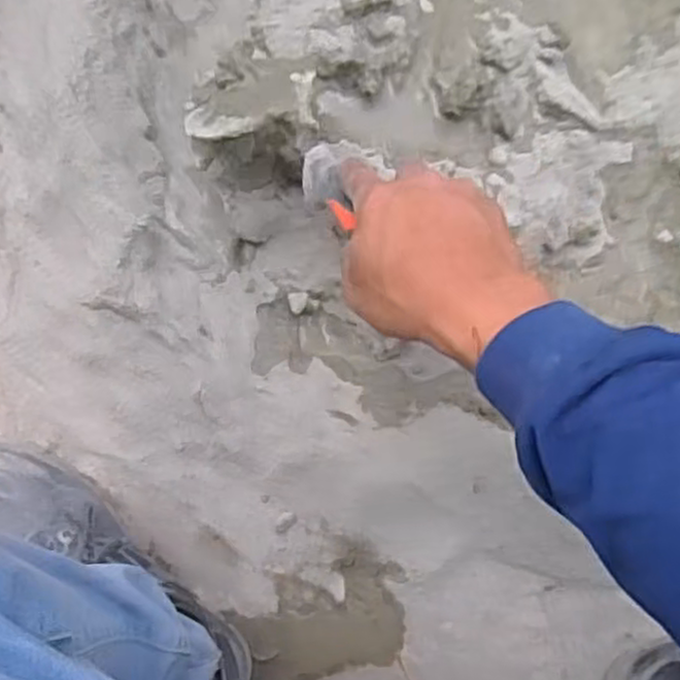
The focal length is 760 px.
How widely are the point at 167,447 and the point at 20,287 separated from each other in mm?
176

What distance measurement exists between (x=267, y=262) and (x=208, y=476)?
0.588ft

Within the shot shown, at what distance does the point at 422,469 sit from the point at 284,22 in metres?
0.348

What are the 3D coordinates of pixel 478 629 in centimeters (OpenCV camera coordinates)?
(11.7, 24.8, 62.7)

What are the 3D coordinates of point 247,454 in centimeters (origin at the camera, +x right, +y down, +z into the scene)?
(-7.7, 9.5, 60.9)

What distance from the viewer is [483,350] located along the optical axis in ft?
1.174

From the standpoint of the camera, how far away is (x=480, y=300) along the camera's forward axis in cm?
37.1

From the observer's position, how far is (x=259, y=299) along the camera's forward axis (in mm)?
620

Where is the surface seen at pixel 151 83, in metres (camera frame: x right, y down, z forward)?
(-0.149, -0.188, 0.626)

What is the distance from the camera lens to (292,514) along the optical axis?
61.5 cm

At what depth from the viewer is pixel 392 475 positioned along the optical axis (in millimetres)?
588

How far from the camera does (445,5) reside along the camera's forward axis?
25.21 inches

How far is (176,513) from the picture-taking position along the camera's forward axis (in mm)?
612

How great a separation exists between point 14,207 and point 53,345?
0.113m

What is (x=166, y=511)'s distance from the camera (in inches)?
24.07

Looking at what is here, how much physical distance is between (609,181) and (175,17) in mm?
361

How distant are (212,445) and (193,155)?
0.743 feet

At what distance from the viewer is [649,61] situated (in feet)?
2.244
